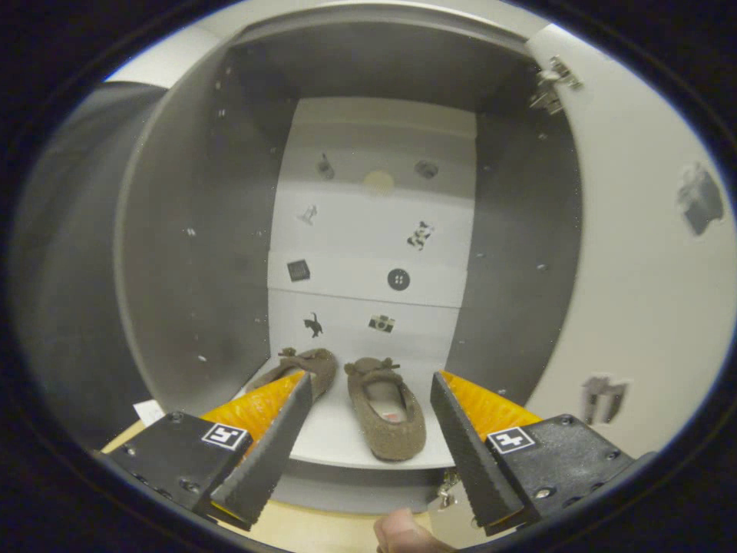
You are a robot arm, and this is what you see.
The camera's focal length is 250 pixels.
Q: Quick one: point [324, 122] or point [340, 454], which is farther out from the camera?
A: Point [324, 122].
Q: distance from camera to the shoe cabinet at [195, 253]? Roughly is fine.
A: 22 cm.
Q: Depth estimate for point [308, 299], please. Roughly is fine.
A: 43 cm.
